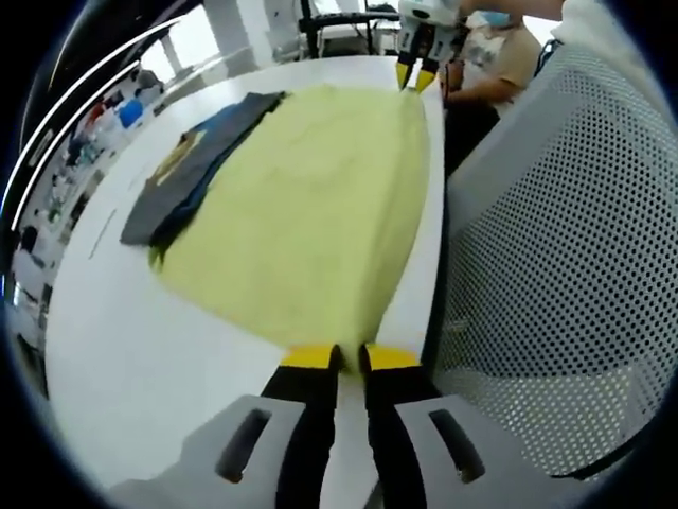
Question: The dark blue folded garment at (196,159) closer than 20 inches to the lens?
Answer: yes

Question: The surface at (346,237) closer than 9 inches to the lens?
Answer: yes

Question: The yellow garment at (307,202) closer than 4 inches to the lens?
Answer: no

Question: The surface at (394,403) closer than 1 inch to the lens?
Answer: no

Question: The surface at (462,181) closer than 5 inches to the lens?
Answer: no

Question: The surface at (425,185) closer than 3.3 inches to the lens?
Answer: no

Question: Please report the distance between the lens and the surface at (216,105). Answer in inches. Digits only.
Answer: 15.5

